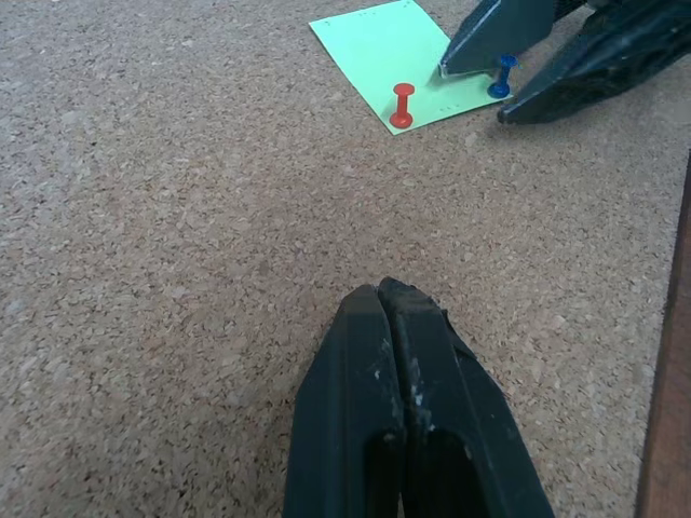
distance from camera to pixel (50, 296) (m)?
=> 0.097 metres
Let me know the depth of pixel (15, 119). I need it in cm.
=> 12.7 centimetres
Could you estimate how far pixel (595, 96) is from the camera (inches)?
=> 5.4 inches
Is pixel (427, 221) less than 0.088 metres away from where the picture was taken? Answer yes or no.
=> No
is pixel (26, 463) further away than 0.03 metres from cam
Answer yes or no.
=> Yes
